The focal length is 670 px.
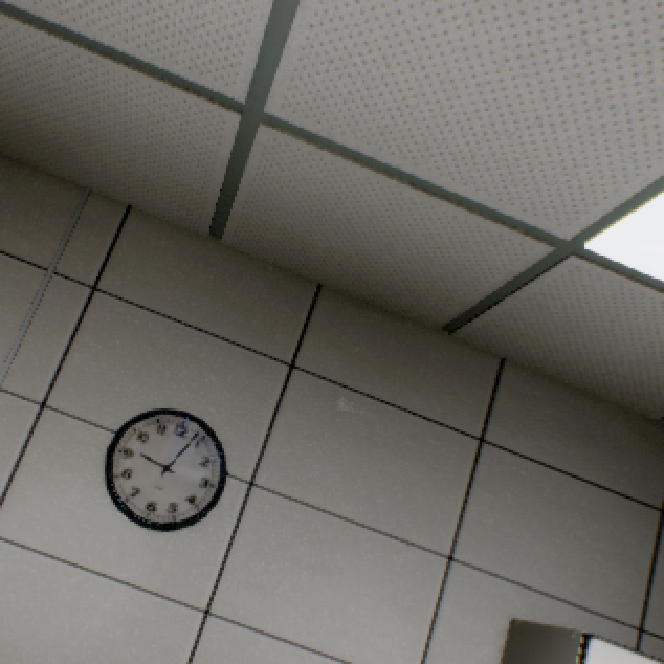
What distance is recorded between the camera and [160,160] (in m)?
2.29

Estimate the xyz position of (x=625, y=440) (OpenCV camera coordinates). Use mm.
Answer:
(1173, 473, 2962)

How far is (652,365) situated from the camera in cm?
263

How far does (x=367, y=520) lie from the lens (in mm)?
2518

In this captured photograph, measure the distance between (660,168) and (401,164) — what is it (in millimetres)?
621

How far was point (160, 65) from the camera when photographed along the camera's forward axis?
1.89 meters

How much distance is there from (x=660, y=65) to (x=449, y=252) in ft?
2.87

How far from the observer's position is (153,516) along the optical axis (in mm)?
2224

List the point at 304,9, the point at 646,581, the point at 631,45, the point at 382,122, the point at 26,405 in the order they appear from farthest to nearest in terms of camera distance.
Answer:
the point at 646,581
the point at 26,405
the point at 382,122
the point at 304,9
the point at 631,45

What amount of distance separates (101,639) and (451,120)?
1912 mm

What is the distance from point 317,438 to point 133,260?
0.99 m

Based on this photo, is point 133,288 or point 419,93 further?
point 133,288

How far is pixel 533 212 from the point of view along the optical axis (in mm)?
2045

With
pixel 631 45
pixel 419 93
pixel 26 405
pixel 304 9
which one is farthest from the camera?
pixel 26 405

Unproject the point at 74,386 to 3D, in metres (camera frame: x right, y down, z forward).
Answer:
(-0.95, 0.20, 2.33)

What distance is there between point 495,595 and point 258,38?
2.08 meters

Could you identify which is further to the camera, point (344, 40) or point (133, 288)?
point (133, 288)

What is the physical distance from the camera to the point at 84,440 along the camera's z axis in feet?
7.49

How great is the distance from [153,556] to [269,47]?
163cm

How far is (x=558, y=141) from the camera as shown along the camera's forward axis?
1787 millimetres

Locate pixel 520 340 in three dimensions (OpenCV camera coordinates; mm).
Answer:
(692, 54, 2734)

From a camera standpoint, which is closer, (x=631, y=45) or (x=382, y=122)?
(x=631, y=45)

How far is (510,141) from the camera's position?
183cm
